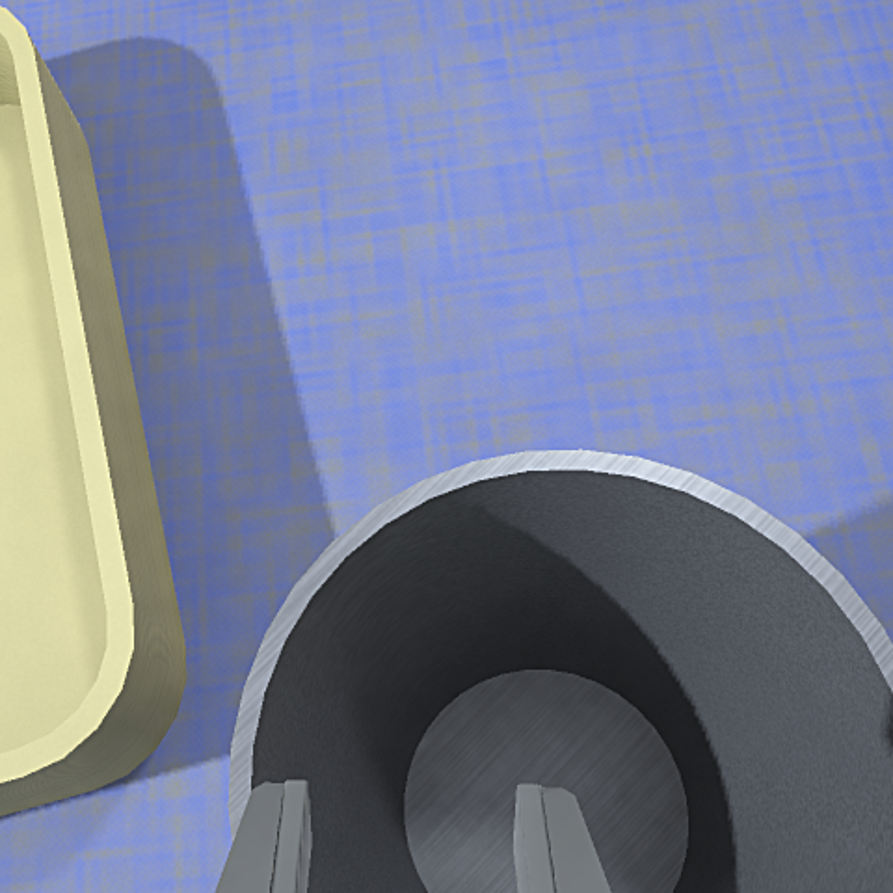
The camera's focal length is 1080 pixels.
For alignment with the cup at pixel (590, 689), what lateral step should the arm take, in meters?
right by 0.040 meters

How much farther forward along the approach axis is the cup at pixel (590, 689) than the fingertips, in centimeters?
11.5 centimeters

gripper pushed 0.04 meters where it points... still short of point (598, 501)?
yes

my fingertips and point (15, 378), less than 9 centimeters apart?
no

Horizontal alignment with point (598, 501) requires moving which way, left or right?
right

